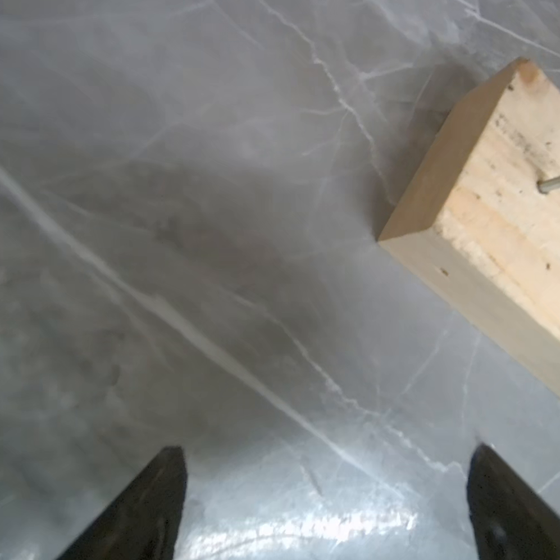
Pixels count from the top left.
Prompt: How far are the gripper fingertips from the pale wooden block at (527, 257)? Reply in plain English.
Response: The distance from the fingertips to the pale wooden block at (527, 257) is 3.7 inches.

